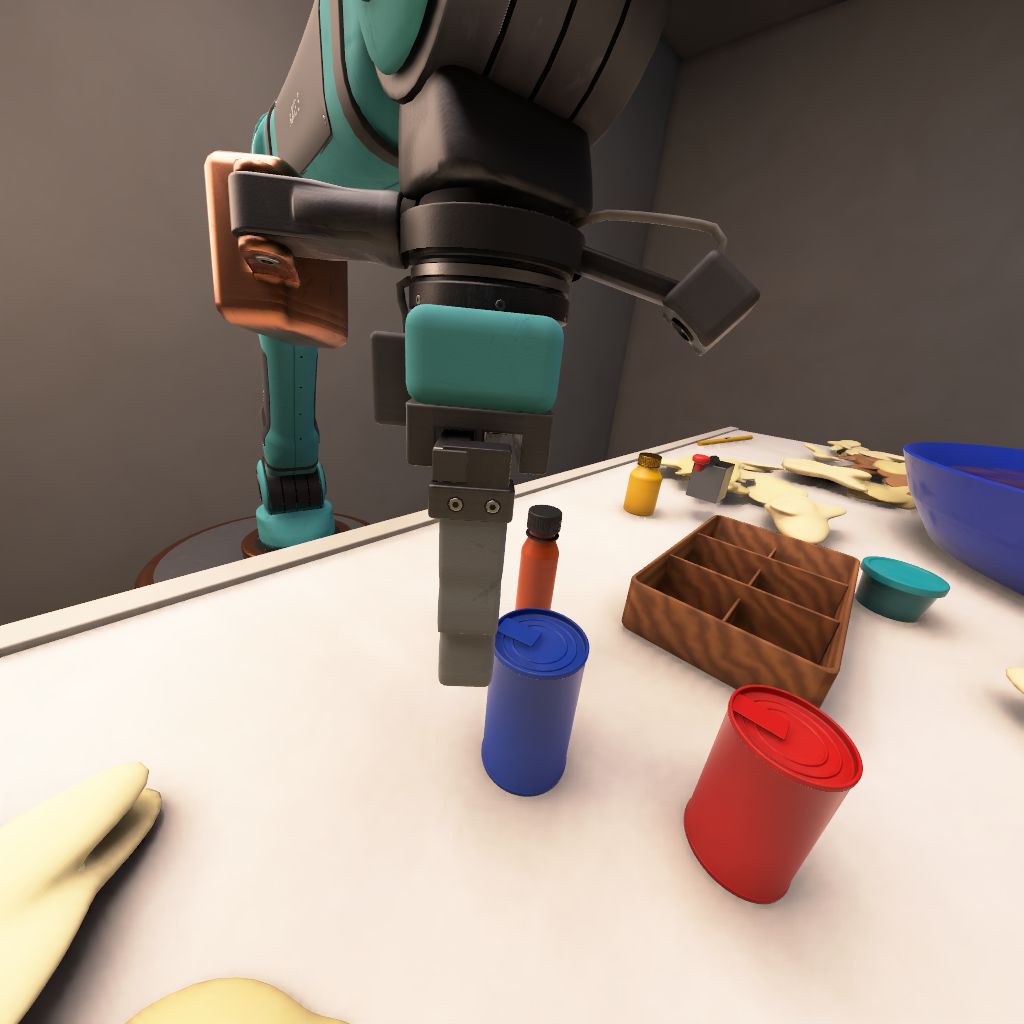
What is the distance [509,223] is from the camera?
122mm

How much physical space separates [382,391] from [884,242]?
10.575ft

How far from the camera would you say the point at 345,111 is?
173 mm

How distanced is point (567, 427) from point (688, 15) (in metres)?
2.36

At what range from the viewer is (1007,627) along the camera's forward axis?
1.471 feet

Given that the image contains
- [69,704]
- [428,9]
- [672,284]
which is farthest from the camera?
[69,704]

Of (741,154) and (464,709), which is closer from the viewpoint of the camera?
(464,709)

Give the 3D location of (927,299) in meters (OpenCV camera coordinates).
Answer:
(2.209, -1.130, 2.104)

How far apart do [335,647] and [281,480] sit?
0.73 meters

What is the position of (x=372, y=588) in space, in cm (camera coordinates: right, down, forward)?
(-14.5, 8.0, 41.2)

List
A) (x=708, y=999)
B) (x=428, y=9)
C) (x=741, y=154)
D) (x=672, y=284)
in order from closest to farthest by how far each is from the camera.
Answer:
(x=428, y=9) → (x=672, y=284) → (x=708, y=999) → (x=741, y=154)

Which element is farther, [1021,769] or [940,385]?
[940,385]

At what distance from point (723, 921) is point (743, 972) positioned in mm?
17

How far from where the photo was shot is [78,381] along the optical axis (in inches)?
44.44

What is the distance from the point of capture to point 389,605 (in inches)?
15.29

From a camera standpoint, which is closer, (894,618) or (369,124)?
(369,124)

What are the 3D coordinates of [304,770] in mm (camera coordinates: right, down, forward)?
(-124, 155, 237)

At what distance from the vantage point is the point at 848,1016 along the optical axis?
16.5 cm

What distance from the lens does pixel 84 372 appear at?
3.713ft

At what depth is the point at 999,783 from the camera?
269mm

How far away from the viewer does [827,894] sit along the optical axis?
203 millimetres

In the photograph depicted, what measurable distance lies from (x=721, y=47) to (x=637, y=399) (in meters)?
2.12

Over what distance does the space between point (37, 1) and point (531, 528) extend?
67.40 inches
